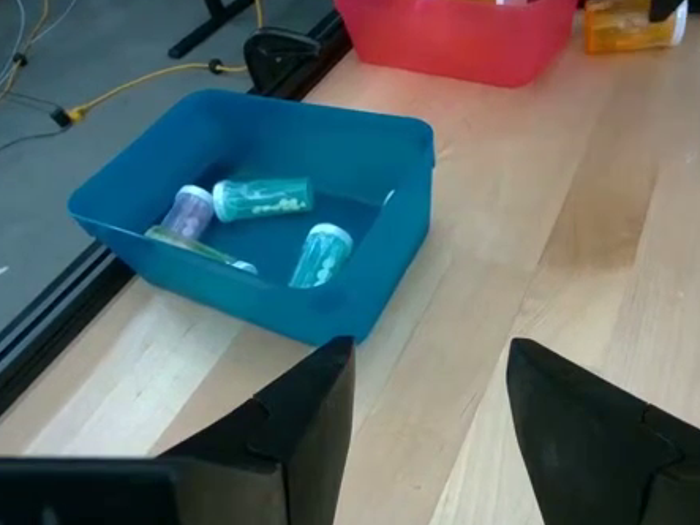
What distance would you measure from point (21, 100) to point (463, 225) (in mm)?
3175

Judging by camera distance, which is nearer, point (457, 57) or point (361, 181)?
point (361, 181)

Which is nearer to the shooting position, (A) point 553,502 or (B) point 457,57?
(A) point 553,502

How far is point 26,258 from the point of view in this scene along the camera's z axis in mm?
1879

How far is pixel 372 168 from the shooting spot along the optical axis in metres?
0.325

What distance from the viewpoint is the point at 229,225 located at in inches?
14.29

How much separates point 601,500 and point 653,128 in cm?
34.6

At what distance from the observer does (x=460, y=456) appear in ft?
0.738

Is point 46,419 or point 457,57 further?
point 457,57

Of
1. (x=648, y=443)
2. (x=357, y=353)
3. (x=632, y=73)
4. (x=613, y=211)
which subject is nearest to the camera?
(x=648, y=443)

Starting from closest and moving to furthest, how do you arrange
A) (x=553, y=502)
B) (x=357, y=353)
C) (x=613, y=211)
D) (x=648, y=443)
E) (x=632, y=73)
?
(x=648, y=443) < (x=553, y=502) < (x=357, y=353) < (x=613, y=211) < (x=632, y=73)

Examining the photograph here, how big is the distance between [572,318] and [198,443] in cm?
23.5

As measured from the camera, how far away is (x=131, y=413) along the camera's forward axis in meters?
0.282

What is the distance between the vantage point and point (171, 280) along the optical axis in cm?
30.9

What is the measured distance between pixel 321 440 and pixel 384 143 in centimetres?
25.0

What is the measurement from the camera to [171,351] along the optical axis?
0.304 metres

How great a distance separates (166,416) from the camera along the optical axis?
0.275 meters

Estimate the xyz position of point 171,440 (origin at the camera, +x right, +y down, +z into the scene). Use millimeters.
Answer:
(-91, 91, 265)

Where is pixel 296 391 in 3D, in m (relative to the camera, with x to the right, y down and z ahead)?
(-0.008, 0.020, 0.079)

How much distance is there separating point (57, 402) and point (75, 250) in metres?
1.738

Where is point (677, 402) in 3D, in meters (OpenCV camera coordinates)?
(0.147, 0.063, 0.217)

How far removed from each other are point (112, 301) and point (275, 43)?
10.72 inches

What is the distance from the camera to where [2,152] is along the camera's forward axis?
2.456m
